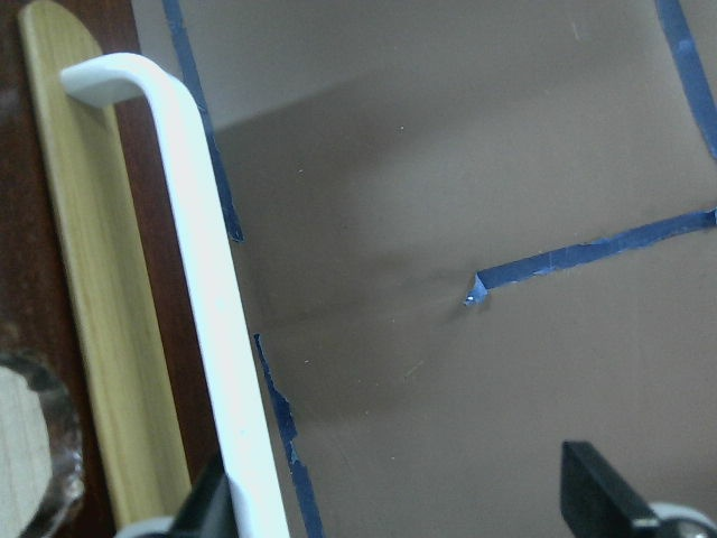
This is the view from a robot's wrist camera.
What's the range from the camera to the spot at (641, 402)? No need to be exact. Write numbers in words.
twenty-four centimetres
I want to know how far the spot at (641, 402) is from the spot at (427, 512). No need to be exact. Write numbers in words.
twelve centimetres
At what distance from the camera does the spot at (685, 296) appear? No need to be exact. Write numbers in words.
twenty-three centimetres
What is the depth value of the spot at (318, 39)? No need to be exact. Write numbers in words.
twenty-eight centimetres
